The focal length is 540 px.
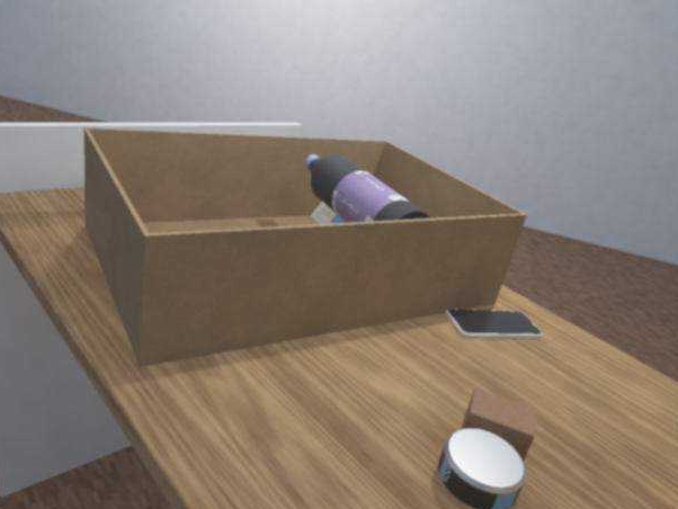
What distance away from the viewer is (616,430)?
0.697 metres

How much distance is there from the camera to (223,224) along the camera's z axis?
3.388ft

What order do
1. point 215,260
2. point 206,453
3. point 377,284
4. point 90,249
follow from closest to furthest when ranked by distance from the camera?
point 206,453
point 215,260
point 377,284
point 90,249

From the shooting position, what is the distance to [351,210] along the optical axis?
0.855 meters

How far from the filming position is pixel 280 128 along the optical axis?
1360mm

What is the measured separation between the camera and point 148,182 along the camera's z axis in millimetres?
946

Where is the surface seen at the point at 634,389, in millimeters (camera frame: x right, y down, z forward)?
(430, 196, 793)

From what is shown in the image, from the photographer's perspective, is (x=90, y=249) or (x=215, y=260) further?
(x=90, y=249)

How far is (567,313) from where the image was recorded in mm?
2723

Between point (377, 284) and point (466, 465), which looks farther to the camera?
point (377, 284)

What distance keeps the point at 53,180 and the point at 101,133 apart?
0.252m

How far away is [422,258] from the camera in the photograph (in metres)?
0.802

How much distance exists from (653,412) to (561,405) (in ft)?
0.461

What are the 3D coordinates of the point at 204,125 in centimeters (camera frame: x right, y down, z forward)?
(-30.0, -28.8, 121.3)

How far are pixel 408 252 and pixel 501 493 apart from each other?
1.147ft

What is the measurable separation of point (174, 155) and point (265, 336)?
411mm

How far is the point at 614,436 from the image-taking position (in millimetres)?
686

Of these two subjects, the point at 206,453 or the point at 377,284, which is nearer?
the point at 206,453

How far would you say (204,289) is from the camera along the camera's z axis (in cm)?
63.2

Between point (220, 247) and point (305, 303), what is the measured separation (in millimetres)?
158

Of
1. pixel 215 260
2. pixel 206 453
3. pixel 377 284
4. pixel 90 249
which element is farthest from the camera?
pixel 90 249

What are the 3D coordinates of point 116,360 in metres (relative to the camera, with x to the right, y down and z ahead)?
(-0.260, 0.125, 0.638)

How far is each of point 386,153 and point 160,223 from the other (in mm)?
492
